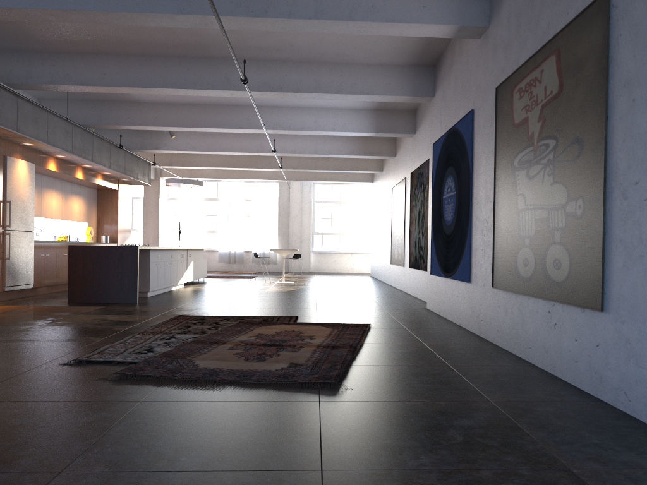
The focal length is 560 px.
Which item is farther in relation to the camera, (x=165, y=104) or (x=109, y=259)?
(x=165, y=104)

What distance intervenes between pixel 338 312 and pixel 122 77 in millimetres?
5019

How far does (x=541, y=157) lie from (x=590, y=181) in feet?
2.93

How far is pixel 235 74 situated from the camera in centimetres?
891

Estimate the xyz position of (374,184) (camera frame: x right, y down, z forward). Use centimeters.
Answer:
(98, -254, 2026)

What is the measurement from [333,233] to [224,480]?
2137cm

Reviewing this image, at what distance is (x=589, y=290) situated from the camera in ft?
12.6

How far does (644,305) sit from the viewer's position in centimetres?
322

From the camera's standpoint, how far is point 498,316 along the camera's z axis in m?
5.76

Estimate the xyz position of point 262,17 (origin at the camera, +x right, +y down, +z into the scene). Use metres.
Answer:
(-0.92, -2.58, 6.08)

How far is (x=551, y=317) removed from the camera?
14.6ft

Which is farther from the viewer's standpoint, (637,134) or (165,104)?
(165,104)

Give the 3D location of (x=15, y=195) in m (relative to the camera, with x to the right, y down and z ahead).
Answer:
(-5.68, -1.02, 9.58)

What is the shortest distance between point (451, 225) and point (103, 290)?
5.84 meters

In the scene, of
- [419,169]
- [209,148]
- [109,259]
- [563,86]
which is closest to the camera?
[563,86]

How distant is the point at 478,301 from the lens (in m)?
6.46

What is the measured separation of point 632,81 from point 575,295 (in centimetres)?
149

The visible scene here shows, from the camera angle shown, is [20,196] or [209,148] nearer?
[20,196]

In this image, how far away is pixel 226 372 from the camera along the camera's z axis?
420cm

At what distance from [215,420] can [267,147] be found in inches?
483

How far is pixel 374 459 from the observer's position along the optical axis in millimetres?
2563

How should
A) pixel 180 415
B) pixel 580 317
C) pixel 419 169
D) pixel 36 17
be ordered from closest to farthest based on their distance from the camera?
pixel 180 415
pixel 580 317
pixel 36 17
pixel 419 169

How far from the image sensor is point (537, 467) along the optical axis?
8.22 feet
